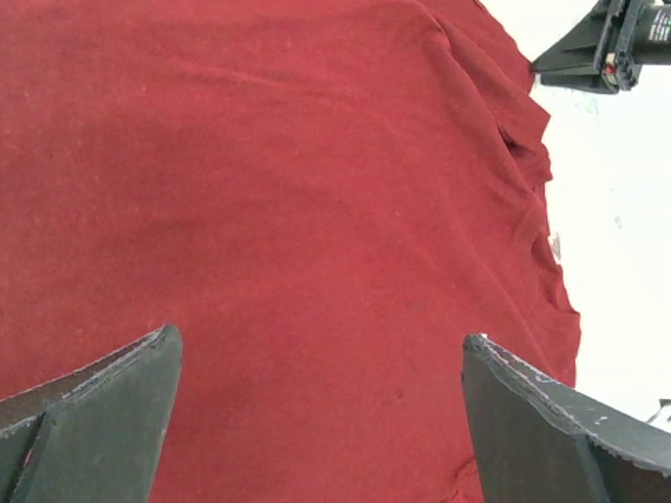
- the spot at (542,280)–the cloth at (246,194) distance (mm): 368
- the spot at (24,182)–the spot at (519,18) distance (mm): 565
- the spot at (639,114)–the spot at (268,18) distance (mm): 535
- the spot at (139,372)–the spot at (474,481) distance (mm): 446
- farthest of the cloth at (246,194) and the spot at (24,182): cloth at (246,194)
